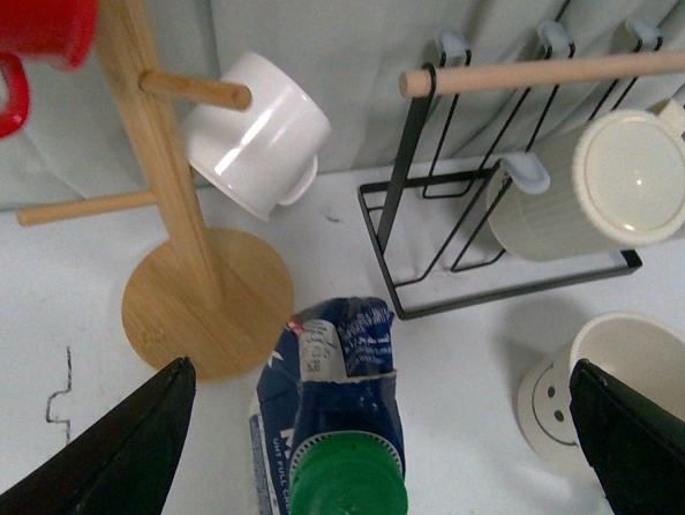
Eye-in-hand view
Please verify whether the lens is less than 8.2cm from the milk at (333, 426). Answer yes or no. no
i need the depth for the wooden mug tree at (198, 293) approximately 31.6cm
Estimate the camera's range to the surface at (232, 304). approximately 33.9cm
Where along the depth axis is the tabletop at (32, 327), counting from the camera? approximately 32.8cm
Quick check: how far is the milk at (333, 426) from the tabletop at (32, 327)? approximately 30.8cm
The surface at (107, 271) is how far from the camera? approximately 35.7cm
Calculate the distance from the green cap at (351, 495) to the cup at (644, 357). approximately 27.3cm
please estimate depth for the cup at (644, 357) approximately 30.2cm
